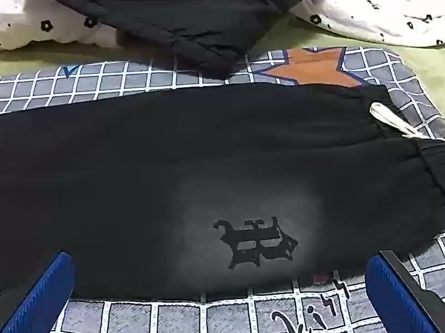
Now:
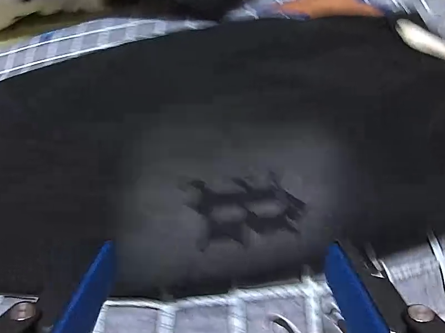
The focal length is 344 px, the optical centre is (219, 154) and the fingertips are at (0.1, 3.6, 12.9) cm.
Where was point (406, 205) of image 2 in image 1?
[360, 244]
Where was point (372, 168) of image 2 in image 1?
[338, 217]
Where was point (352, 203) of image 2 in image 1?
[324, 241]
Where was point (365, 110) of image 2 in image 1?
[337, 170]
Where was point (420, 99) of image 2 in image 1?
[377, 167]
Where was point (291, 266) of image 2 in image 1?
[286, 280]
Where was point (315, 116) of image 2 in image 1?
[299, 172]
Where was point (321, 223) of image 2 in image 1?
[305, 253]
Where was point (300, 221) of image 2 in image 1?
[292, 251]
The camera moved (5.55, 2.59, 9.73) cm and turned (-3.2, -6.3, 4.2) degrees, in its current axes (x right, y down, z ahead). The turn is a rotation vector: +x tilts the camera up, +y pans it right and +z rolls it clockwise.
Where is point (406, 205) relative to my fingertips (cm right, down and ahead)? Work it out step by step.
Match in image 1: (360, 244)
Lens distortion: too large to triangulate
Estimated depth ≈ 18.2 cm
Right of the camera ≈ 11.2 cm
Down from the camera ≈ 3.1 cm
Offset = (right, down, depth) - fingertips = (11.2, 3.1, 18.2) - (0.1, 3.6, 12.9) = (11.1, -0.5, 5.3) cm
Between the fingers? no
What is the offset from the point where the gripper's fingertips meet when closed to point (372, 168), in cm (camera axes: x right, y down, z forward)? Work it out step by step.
Match in image 1: (338, 217)
Lens distortion: too large to triangulate
Estimated depth ≈ 20.2 cm
Right of the camera ≈ 9.7 cm
Down from the camera ≈ 0.9 cm
Offset = (right, down, depth) - fingertips = (9.7, 0.9, 20.2) - (0.1, 3.6, 12.9) = (9.6, -2.7, 7.3) cm
Between the fingers? no
